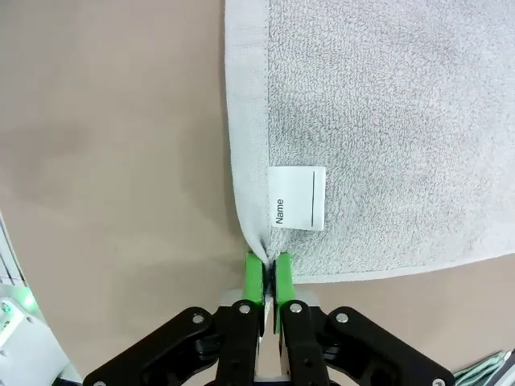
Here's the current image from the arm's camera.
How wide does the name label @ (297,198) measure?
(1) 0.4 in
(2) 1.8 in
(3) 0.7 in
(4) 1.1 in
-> 4
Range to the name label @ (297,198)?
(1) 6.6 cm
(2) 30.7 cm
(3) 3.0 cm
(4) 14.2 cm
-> 4
